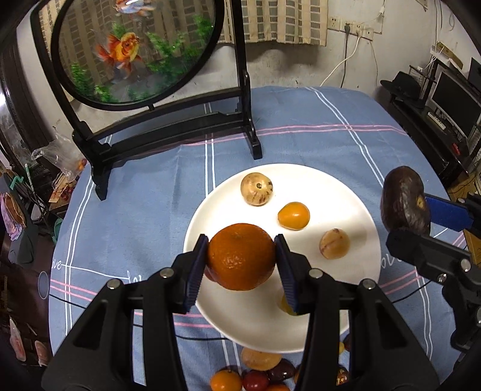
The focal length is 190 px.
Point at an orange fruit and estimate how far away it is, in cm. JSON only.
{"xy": [241, 253], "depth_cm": 10.0}
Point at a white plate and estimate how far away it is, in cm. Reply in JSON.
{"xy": [251, 318], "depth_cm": 17.9}
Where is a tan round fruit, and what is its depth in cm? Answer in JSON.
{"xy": [334, 243], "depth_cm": 19.9}
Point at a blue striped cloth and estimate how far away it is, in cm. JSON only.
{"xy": [126, 236], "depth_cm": 25.6}
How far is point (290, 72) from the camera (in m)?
0.83
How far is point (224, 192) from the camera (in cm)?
26.1
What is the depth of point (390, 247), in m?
0.07
